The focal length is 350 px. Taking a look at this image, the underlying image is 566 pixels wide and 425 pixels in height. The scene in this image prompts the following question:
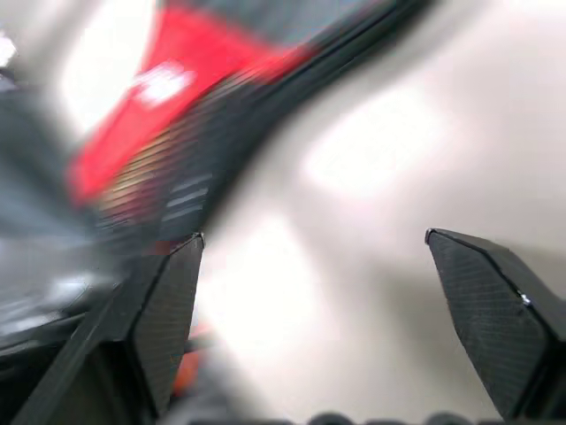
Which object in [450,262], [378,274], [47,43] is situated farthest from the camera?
[47,43]

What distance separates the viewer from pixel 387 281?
126 mm

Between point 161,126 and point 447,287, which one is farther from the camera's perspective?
point 161,126

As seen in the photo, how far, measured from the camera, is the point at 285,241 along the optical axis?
0.155 meters

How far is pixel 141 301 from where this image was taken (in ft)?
0.212

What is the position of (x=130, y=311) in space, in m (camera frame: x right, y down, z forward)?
(-0.027, 0.018, 0.063)

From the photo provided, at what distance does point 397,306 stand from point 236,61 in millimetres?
128

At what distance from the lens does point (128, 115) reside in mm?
200

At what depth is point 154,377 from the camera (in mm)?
66

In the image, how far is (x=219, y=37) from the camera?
0.584 feet

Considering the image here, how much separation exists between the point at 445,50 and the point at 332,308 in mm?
110

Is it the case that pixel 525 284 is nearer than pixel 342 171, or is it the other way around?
pixel 525 284

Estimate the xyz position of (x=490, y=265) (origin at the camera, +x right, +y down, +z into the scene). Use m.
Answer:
(0.045, 0.011, 0.074)

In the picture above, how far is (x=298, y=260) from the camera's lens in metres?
0.150

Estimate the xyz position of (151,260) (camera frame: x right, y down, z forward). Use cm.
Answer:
(-2.8, 1.1, 7.7)

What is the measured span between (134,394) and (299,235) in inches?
3.87

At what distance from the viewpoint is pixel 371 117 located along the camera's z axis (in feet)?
0.474

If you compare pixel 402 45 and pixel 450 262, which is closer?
pixel 450 262

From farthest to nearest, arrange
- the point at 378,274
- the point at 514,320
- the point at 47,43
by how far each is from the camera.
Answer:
the point at 47,43, the point at 378,274, the point at 514,320

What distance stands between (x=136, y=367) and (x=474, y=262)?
74mm

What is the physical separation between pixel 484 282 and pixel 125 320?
7.3cm

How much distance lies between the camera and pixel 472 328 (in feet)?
0.264

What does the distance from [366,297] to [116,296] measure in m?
0.091
